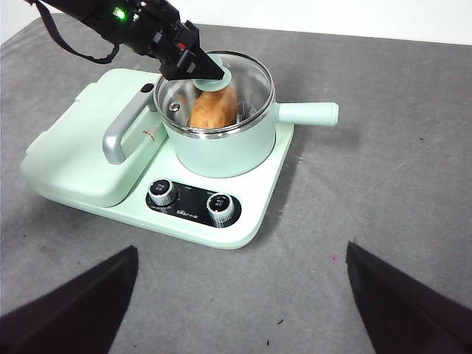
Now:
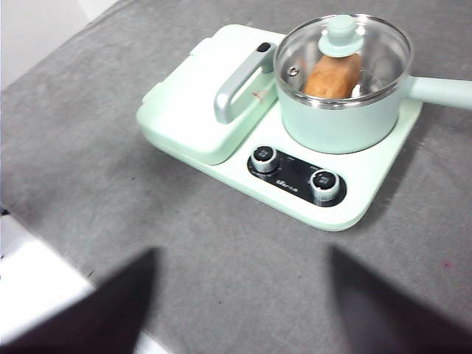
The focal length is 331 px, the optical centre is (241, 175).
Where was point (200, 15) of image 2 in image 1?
[85, 61]
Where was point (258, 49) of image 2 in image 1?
[142, 90]
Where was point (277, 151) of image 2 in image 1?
[173, 183]
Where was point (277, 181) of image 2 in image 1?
[177, 212]
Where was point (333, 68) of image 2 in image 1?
[212, 102]
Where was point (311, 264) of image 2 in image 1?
[221, 284]
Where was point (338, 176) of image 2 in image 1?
[231, 197]
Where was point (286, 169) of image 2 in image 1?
[184, 198]
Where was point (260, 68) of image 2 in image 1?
[147, 107]
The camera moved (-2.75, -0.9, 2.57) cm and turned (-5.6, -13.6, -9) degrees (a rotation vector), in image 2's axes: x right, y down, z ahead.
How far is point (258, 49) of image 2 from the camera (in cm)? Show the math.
Same point in image 1: (142, 90)
Lens distortion: small
Without the rotation = (142, 90) rotated by (5.6, 13.6, 9) degrees = (238, 50)
Disparity in x = 238 - 258 = -20 px
Pixels from centre = 238 - 241 = -3 px
Depth = (focal length * move right - pixels from centre * move ahead) / disparity = (331 * (-2.75) - (-3) * 2.57) / (-20) = (-910.25 - (-7.71)) / (-20) = -902.54 / (-20) = 45.1 cm
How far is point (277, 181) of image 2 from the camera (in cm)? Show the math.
Same point in image 1: (177, 212)
Lens distortion: small
Without the rotation = (177, 212) rotated by (5.6, 13.6, 9) degrees = (254, 175)
Disparity in x = 254 - 277 = -23 px
Pixels from centre = 254 - 241 = 13 px
Depth = (focal length * move right - pixels from centre * move ahead) / disparity = (331 * (-2.75) - 13 * 2.57) / (-23) = (-910.25 - 33.41) / (-23) = -943.66 / (-23) = 41.0 cm
